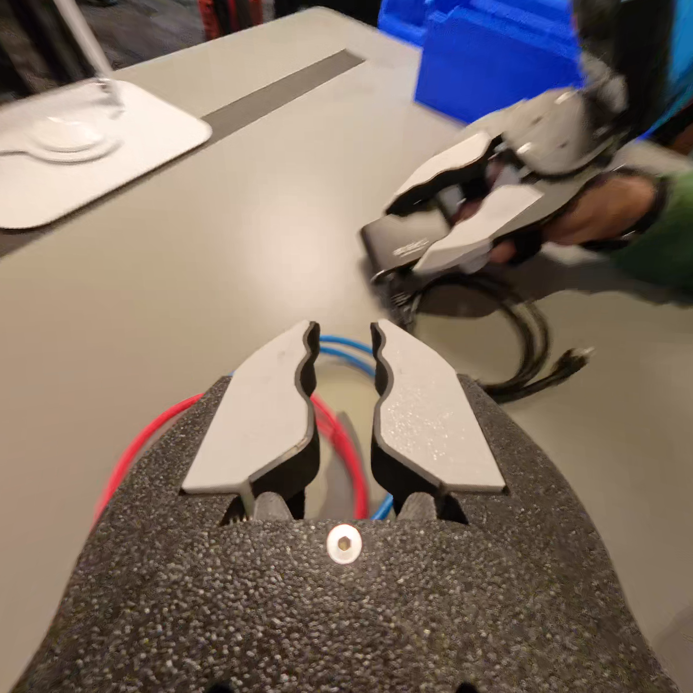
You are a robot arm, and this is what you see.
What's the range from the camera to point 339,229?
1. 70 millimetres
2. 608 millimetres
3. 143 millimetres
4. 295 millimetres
4
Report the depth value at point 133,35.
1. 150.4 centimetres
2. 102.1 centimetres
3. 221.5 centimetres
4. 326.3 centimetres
3
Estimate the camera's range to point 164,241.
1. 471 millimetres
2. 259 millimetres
2
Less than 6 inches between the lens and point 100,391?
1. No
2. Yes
1
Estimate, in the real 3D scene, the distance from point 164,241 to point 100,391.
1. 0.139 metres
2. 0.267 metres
1
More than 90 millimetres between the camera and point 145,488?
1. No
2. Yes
1
